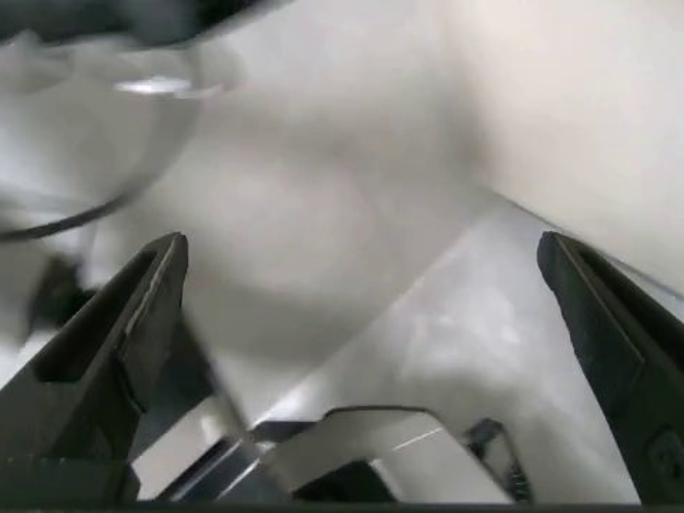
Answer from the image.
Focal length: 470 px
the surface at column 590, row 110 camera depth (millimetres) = 579
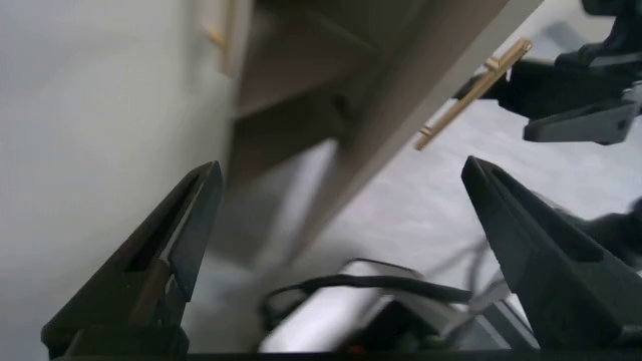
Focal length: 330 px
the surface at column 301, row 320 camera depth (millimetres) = 550
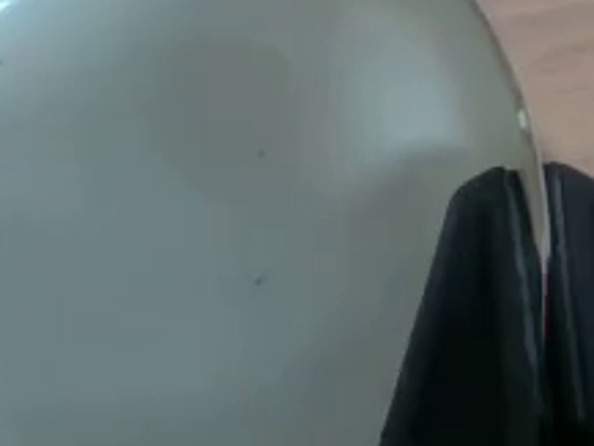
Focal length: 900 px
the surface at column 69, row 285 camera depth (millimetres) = 172
